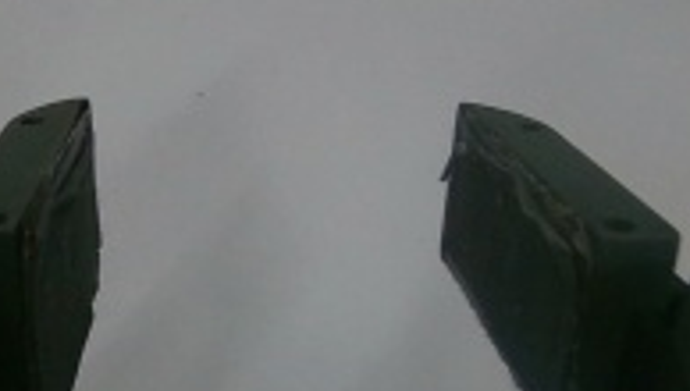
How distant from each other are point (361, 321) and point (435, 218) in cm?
3.0

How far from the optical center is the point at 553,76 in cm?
20.1

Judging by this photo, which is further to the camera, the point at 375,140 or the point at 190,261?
the point at 375,140

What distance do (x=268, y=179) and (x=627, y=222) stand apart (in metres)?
0.098

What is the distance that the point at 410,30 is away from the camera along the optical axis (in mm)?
193

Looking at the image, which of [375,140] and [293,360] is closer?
[293,360]

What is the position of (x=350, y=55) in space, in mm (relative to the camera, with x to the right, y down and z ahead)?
(1, -34, 186)

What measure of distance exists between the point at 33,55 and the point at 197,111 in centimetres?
3.9

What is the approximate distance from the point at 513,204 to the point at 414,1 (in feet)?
0.376

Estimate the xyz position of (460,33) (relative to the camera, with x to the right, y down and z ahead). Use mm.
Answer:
(28, -40, 197)

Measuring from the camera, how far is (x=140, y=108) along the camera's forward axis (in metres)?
0.167

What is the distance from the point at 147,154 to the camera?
164 millimetres

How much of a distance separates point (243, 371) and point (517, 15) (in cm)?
11.4

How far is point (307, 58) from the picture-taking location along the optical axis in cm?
18.2

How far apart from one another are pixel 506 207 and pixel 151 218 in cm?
8.8

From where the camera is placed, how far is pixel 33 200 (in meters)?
0.081

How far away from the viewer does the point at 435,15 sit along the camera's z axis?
0.645ft

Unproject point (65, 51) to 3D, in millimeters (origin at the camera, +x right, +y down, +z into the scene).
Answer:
(-63, -32, 166)

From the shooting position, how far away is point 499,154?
9.8 centimetres

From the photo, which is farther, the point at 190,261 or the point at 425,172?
the point at 425,172

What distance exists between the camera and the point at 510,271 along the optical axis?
95mm
